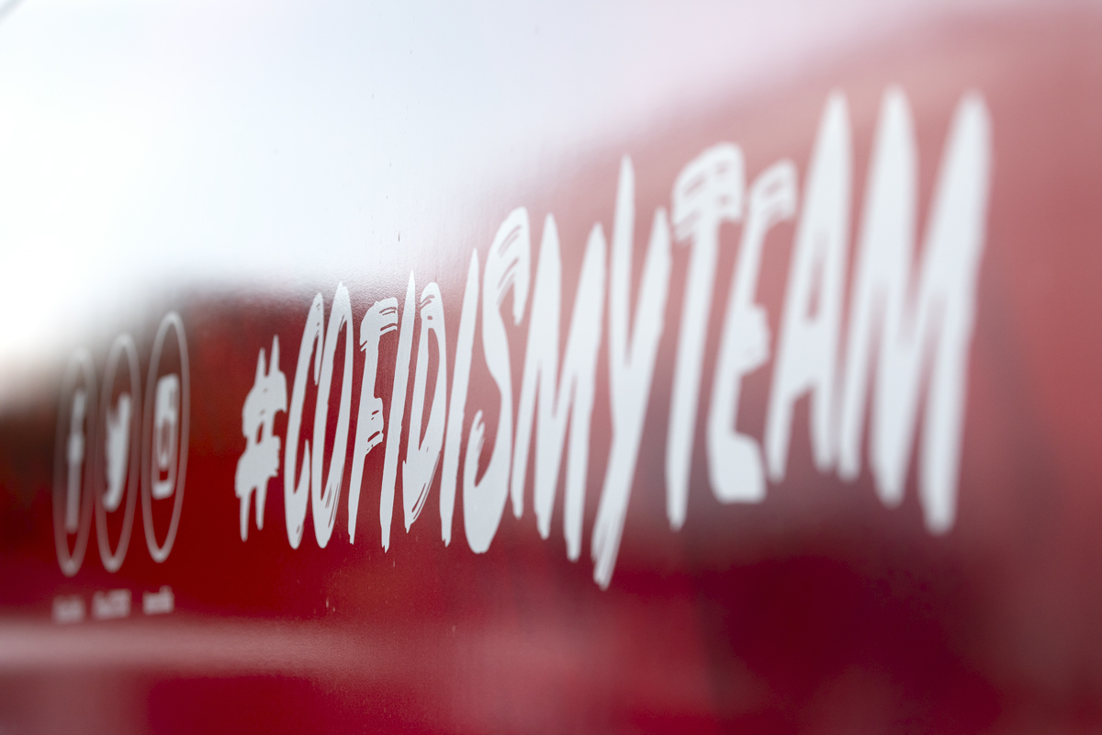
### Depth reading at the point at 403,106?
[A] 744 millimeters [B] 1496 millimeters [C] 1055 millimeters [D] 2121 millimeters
A

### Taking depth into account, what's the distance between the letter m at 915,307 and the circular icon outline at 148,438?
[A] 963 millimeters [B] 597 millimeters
B

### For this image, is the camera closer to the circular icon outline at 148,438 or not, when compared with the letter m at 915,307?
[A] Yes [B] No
B

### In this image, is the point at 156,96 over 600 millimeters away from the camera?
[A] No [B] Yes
B

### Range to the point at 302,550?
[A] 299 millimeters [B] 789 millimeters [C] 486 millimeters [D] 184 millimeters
B

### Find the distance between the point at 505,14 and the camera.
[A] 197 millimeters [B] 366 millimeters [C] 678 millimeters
C

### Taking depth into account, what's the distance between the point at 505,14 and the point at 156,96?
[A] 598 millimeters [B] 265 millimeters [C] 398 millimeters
C

